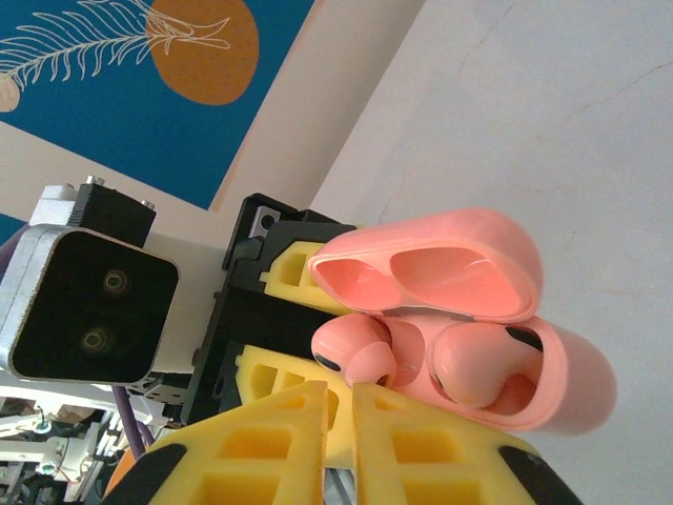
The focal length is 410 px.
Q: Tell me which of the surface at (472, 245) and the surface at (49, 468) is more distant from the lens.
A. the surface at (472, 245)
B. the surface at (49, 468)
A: B
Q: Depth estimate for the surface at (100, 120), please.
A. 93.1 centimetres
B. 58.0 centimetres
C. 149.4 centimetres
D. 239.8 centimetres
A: B
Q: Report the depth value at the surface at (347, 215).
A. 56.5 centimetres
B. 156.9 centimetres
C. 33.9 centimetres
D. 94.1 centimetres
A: A
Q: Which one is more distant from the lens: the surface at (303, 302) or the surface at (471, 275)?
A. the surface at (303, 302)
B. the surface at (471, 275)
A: A
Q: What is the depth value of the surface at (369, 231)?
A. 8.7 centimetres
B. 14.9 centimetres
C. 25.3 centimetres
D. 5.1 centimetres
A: A
